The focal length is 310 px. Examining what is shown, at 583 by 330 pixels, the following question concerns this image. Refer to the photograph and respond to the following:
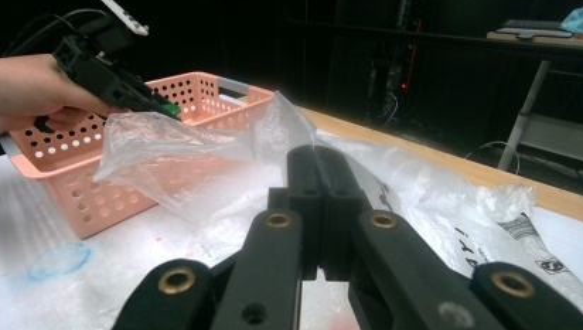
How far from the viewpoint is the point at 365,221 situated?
7.3 centimetres

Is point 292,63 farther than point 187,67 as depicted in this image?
Yes

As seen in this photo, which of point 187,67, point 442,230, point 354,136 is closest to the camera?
point 442,230

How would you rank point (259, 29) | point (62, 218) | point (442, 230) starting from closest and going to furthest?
point (442, 230) → point (62, 218) → point (259, 29)

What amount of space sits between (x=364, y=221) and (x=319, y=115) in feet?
1.82

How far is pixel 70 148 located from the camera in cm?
42.9

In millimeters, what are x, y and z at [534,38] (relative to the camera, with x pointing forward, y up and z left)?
(904, 371, -714)

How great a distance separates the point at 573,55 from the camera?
0.78 meters

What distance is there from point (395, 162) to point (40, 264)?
1.188ft

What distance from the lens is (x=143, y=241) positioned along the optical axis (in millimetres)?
299

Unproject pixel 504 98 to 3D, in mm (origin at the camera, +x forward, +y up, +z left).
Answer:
(1425, 309, -987)

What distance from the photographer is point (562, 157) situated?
55.40 inches

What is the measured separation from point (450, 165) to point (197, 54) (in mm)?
1061

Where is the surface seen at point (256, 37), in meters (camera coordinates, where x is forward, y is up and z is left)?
(1.362, 0.567, 0.155)

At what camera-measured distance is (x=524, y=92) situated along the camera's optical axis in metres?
1.35

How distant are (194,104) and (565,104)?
1.50 m

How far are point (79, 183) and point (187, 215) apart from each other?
0.330 feet

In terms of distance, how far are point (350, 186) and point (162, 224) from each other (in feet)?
0.93

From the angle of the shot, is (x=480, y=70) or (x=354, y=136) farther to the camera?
(x=480, y=70)

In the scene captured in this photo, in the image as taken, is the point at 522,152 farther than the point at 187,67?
Yes

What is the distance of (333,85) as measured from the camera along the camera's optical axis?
1590 millimetres

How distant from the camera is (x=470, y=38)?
3.002 ft

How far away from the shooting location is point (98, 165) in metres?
0.28
